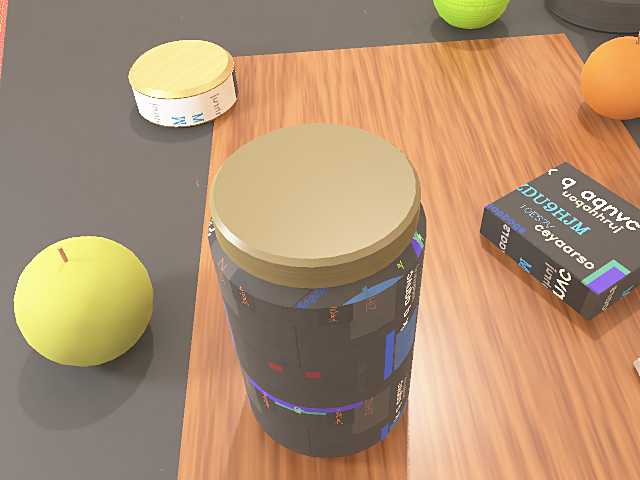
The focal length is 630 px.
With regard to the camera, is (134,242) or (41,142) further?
(41,142)

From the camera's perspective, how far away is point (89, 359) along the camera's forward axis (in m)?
0.33

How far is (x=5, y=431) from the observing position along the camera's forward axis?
1.079ft

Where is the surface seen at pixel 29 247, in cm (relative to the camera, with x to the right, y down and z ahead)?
(-19.5, 0.5, 42.1)

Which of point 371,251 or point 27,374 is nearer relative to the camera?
point 371,251

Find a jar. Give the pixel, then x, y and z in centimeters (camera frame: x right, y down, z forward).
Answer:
(321, 281), at (0.1, 1.4, 21.3)

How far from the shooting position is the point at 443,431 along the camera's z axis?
0.32 m

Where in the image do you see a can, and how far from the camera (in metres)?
(184, 83), 0.486 metres

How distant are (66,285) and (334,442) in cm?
15.2

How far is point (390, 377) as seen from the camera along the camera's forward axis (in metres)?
0.27

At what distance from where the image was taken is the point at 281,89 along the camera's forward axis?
537 mm

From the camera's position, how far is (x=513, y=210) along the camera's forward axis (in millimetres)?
388

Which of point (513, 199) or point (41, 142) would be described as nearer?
point (513, 199)

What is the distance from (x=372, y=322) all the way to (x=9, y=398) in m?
0.23

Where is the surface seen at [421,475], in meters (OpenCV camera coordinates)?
(0.049, 0.113, 0.302)

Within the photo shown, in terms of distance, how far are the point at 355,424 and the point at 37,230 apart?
273mm

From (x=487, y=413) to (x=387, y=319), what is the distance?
12.0 centimetres

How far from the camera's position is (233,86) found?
0.51 metres

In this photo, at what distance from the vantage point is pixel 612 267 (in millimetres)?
353
